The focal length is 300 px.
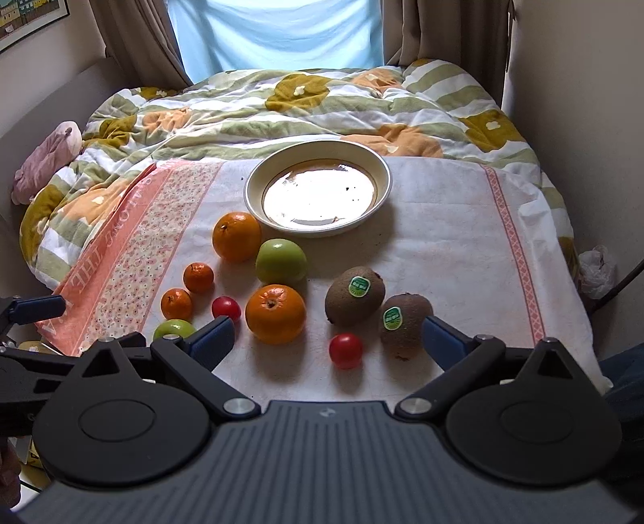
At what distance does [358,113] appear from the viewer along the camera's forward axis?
0.865 m

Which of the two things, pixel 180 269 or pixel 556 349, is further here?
pixel 180 269

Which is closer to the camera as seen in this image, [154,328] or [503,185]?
[154,328]

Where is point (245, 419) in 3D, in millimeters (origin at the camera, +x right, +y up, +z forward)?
(-17, -36, 54)

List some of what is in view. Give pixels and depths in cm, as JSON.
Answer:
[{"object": "cloth", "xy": [443, 226], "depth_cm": 36.2}, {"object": "flowered quilt", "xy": [282, 105], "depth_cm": 97.7}]

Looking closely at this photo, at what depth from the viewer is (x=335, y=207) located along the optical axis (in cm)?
39.3

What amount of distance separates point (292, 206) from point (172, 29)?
1.581 m

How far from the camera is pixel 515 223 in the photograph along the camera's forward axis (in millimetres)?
352

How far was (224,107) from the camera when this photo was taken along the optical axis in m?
1.048

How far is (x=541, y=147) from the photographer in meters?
0.908

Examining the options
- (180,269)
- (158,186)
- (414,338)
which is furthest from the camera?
(158,186)

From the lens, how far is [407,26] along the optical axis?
0.956m

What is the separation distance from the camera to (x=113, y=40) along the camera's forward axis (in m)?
1.072

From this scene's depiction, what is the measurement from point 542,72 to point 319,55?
3.605 feet

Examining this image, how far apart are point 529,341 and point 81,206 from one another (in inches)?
45.14

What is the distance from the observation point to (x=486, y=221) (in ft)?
1.185

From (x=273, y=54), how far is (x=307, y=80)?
1.931 ft

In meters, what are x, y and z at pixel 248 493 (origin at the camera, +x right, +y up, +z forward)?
(-0.012, -0.038, 0.034)
